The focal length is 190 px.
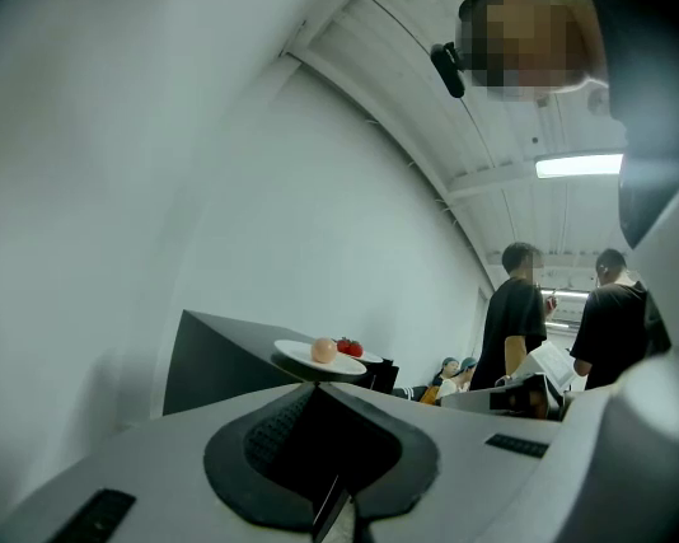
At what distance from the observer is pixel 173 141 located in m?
0.62

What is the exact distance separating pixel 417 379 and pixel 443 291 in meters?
0.98

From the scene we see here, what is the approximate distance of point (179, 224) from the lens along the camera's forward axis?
2.222 feet

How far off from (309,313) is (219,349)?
2.754ft

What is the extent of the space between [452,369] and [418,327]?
652mm

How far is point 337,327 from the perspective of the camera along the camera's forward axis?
1203 millimetres

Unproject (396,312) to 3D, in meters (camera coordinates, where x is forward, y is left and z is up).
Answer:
(1.553, -0.471, -0.330)

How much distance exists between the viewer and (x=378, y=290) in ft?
4.67

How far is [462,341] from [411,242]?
1820 millimetres

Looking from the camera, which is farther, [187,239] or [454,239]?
[454,239]

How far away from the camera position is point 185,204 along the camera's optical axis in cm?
68.7

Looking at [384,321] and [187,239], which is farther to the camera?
[384,321]

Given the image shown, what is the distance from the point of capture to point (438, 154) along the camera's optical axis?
65.96 inches

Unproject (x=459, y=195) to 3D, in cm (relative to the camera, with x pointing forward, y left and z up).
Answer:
(184.1, -126.2, 80.5)

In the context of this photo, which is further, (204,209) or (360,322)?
(360,322)

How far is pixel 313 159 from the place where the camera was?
44.47 inches

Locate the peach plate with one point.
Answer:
(342, 364)

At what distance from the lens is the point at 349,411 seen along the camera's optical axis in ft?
0.24
